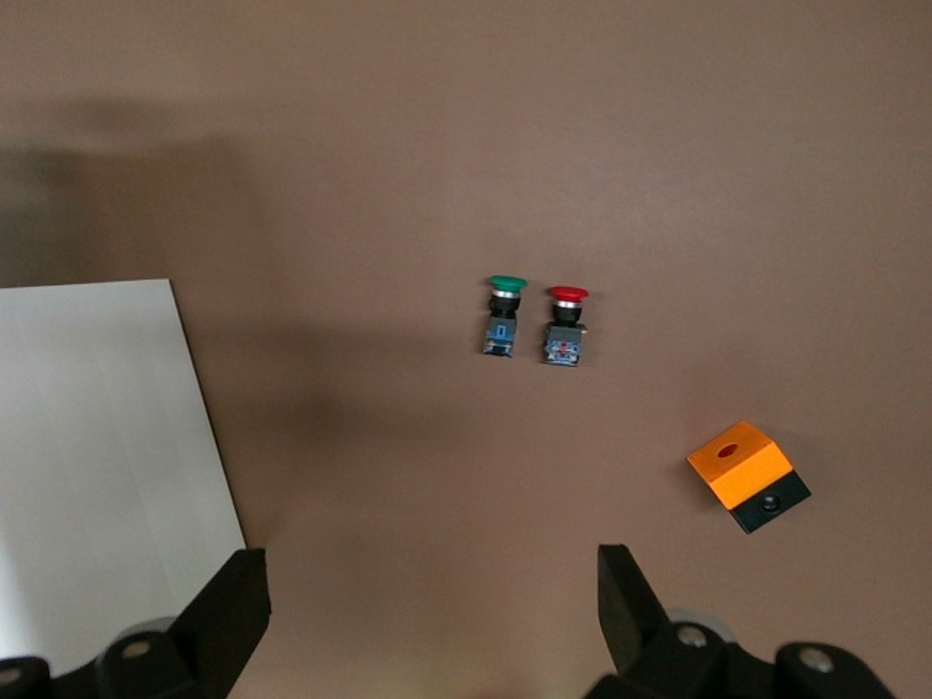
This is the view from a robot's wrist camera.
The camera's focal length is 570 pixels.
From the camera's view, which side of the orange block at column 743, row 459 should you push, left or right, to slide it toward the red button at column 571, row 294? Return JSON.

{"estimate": "right"}

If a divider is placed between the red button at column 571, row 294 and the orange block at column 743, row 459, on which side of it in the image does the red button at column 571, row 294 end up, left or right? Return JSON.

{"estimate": "left"}

